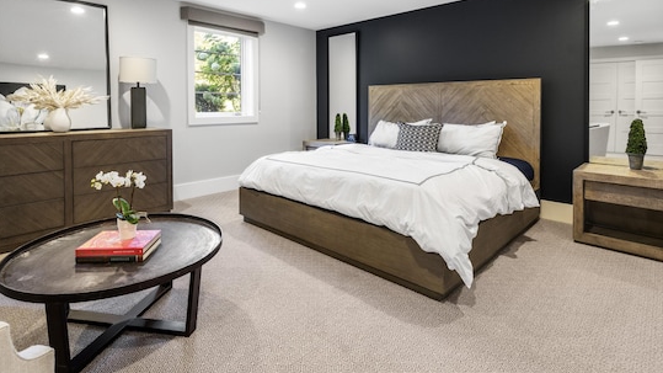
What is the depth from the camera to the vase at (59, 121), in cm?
364.5
